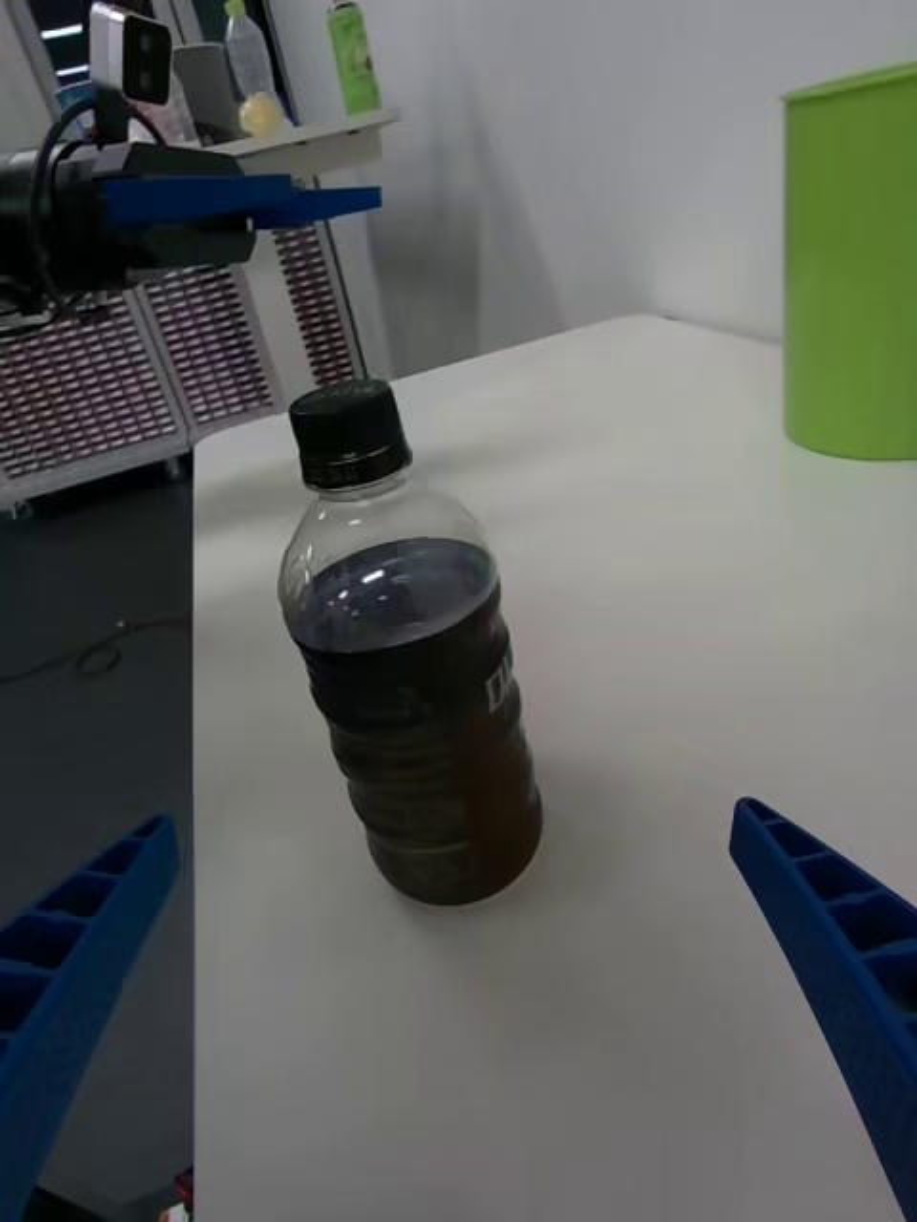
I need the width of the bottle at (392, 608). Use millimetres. 62 mm
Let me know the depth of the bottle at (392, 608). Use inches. 8.3 in
